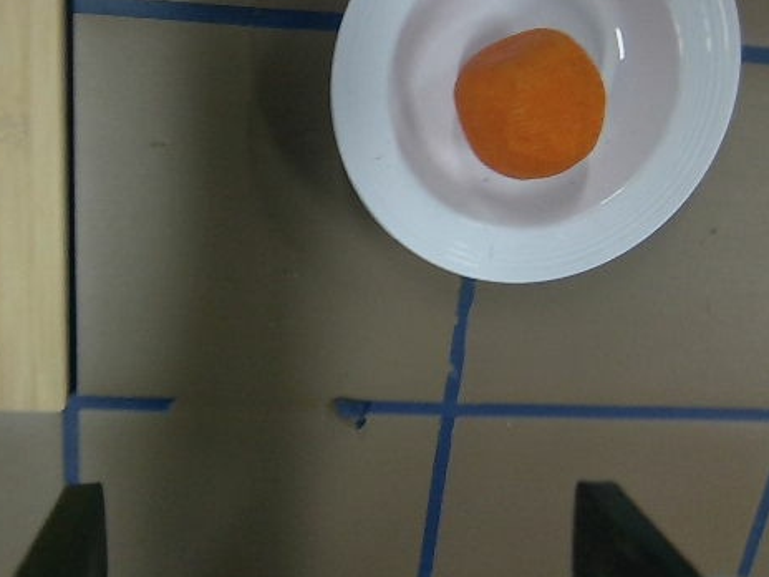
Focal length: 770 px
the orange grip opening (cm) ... 7.4
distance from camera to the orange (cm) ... 40.6
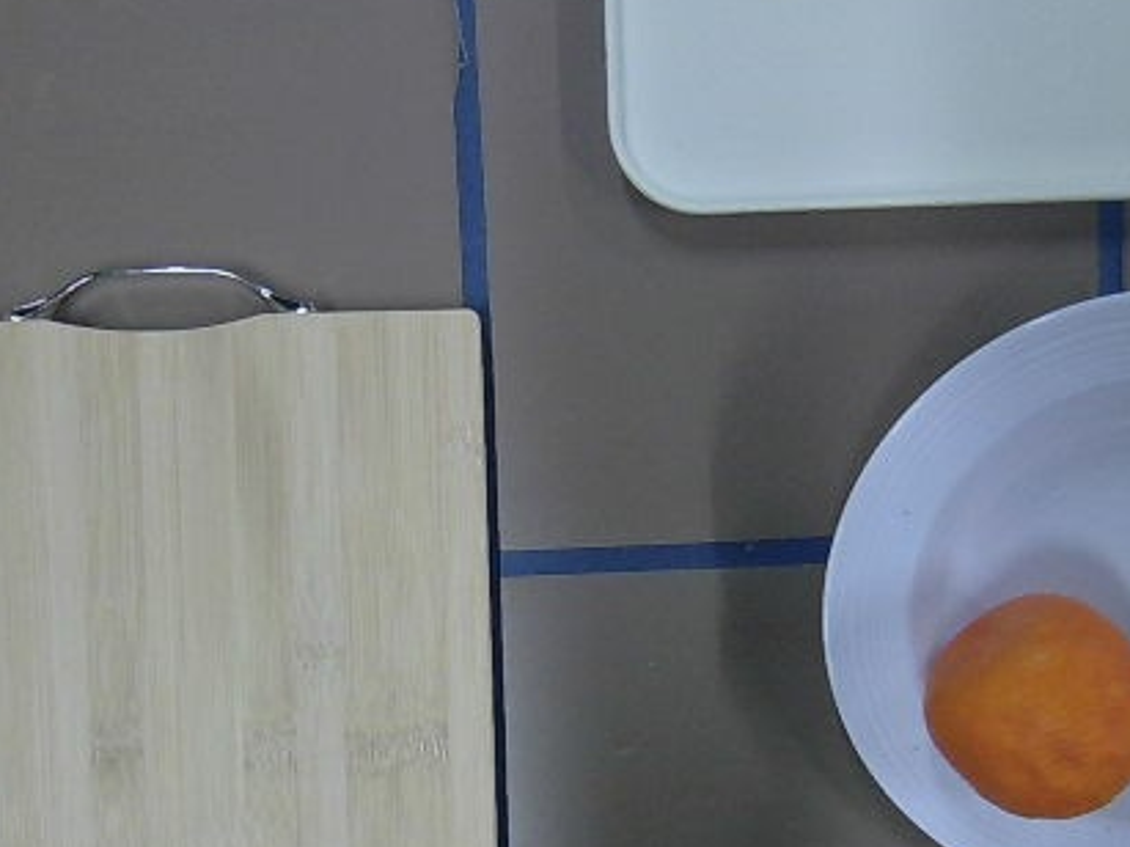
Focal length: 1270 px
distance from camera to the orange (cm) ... 43.8
